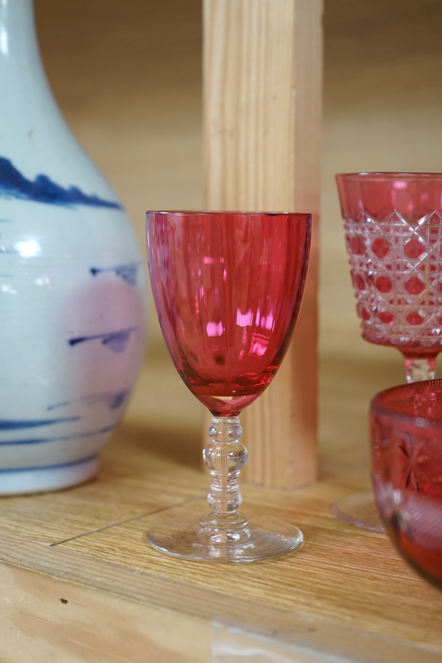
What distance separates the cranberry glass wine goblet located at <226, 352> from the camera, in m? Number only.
0.521
